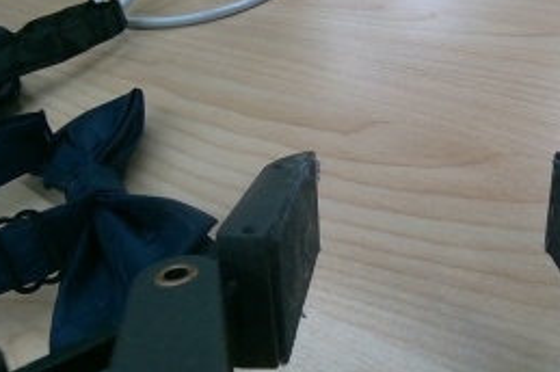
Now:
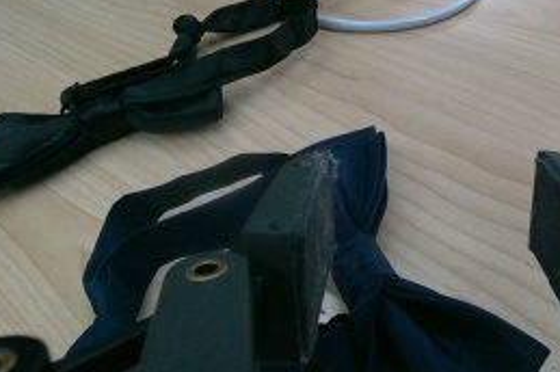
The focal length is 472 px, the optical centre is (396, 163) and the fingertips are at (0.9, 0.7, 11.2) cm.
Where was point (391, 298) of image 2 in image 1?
[102, 206]
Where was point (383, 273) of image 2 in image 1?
[99, 188]
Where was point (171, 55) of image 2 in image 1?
out of view
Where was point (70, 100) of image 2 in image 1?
out of view
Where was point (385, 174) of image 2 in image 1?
[138, 122]
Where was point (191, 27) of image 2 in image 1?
[1, 36]
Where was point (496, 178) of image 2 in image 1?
[252, 119]
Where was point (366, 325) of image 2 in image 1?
[76, 229]
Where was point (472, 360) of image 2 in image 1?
[161, 241]
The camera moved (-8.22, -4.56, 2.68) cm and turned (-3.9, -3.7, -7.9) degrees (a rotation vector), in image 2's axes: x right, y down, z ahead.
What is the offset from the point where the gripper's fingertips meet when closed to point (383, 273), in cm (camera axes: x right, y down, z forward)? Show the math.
Same point in image 1: (99, 188)
Lens distortion: small
With the camera's turn undone = (99, 188) rotated by (3.9, 3.7, 7.9) degrees = (141, 118)
Parallax in x = 141 − 383 = -242 px
Pixels from centre = 141 − 396 = -255 px
Depth = (focal length × move right − pixels from centre × move ahead) / parallax = (472 × (-8.22) − (-255) × 2.68) / (-242) = (-3879.84 − (-683.4)) / (-242) = -3196.44 / (-242) = 13.2 cm
Right of the camera = (x − centre x) × depth / focal length = (383 − 396) × 13.2 / 472 = -0.4 cm
Down from the camera = (y − centre y) × depth / focal length = (273 − 163) × 13.2 / 472 = 3.1 cm
From the fingertips = (right, down, depth) − fingertips = (-0.4, 3.1, 13.2) − (0.9, 0.7, 11.2) = (-1.3, 2.4, 2.0) cm
Between the fingers? no
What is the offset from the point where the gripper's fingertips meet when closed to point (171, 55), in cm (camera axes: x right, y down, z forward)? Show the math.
Same point in image 1: out of view, so can't triangulate
Depth ≈ 21.2 cm
Right of the camera = (x − centre x) × depth / focal length = (171 − 396) × 21.2 / 472 = -10.1 cm
Down from the camera = (y − centre y) × depth / focal length = (55 − 163) × 21.2 / 472 = -4.9 cm
From the fingertips = (right, down, depth) − fingertips = (-10.1, -4.9, 21.2) − (0.9, 0.7, 11.2) = (-11.0, -5.6, 10.0) cm
Between the fingers? no
